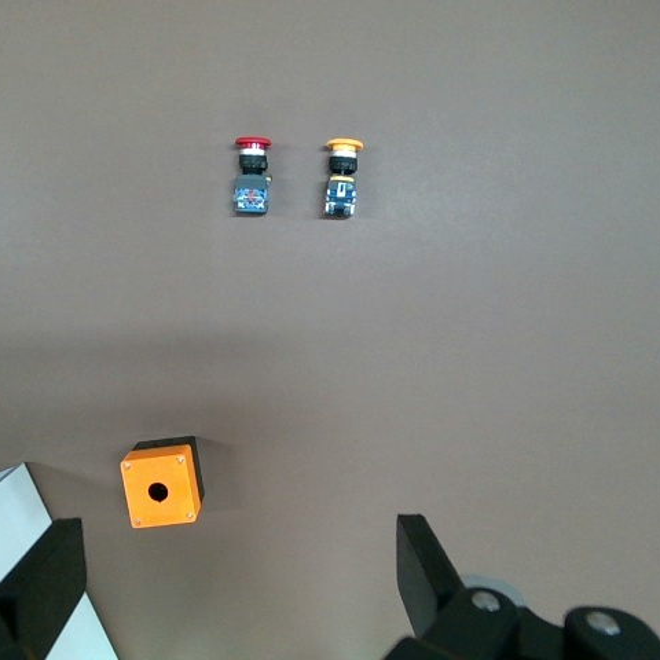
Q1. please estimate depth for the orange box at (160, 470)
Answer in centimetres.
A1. 57.1

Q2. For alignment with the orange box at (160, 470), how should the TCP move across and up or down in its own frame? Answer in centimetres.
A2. left: 10.9 and down: 13.6

